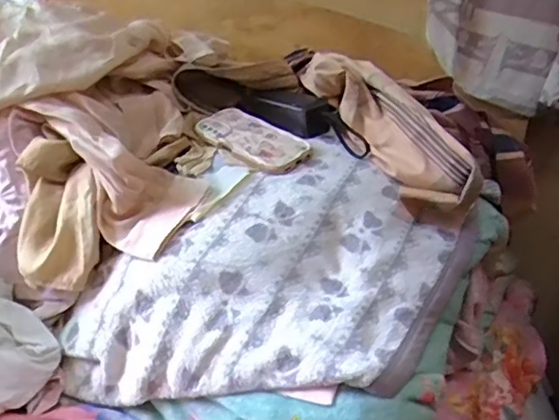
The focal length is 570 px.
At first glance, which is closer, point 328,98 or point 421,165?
point 421,165

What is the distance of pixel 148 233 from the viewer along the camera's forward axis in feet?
2.269

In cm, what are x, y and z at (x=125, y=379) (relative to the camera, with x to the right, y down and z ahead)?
(-17.0, 18.7, 64.6)

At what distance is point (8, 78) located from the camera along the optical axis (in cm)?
76.6

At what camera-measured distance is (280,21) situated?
116.0 cm

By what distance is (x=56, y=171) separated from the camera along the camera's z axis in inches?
29.22

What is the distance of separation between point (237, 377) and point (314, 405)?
8.5 centimetres

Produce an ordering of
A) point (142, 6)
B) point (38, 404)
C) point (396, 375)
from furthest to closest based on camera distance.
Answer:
1. point (142, 6)
2. point (38, 404)
3. point (396, 375)

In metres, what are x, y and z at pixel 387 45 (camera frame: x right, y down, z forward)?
(0.212, -0.322, 1.114)

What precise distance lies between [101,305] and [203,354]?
0.515 feet

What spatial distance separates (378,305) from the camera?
0.621 metres

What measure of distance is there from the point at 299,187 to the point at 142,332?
0.255m

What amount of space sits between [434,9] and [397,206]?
0.519 m

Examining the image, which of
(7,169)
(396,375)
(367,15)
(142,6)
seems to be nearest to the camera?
(396,375)

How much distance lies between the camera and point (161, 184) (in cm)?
74.6

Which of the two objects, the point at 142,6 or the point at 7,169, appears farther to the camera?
the point at 142,6

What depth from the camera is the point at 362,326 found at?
58.7cm

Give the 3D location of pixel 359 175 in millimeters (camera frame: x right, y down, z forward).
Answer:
(106, -45, 761)

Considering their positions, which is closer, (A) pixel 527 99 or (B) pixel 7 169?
(B) pixel 7 169

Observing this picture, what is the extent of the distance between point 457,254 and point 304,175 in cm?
21.8

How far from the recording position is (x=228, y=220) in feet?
2.264

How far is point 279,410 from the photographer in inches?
22.42

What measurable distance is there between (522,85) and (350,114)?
1.360 ft
